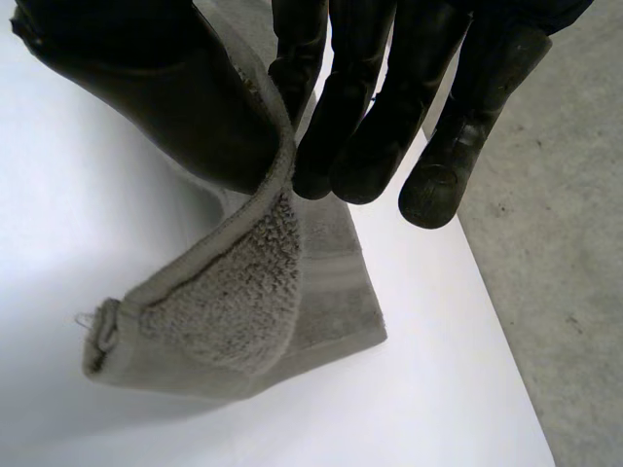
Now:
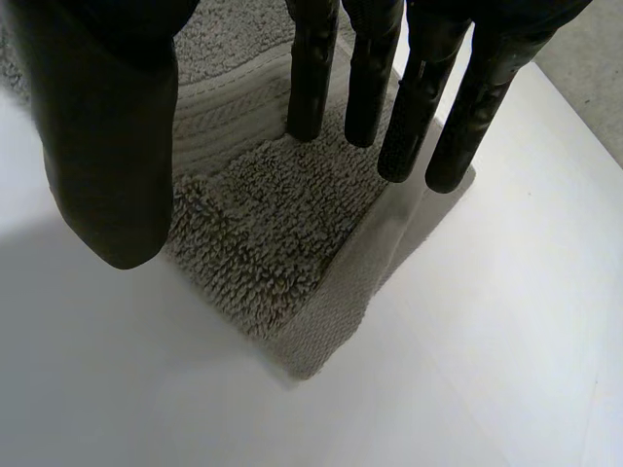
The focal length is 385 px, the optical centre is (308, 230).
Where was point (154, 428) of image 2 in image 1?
out of view
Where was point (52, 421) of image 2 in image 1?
out of view
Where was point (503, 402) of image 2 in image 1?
out of view
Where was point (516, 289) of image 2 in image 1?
out of view
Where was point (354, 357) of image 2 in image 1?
out of view
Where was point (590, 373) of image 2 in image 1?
out of view
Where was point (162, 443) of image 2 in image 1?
out of view
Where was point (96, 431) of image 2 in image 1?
out of view
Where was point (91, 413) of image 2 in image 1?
out of view
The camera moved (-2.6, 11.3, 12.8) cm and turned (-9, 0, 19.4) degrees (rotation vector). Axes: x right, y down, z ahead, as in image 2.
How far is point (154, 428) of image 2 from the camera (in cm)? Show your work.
Match in image 1: out of view, so can't triangulate
Estimated depth ≈ 10.8 cm
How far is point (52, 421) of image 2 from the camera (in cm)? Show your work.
Match in image 1: out of view, so can't triangulate
Estimated depth ≈ 9.8 cm
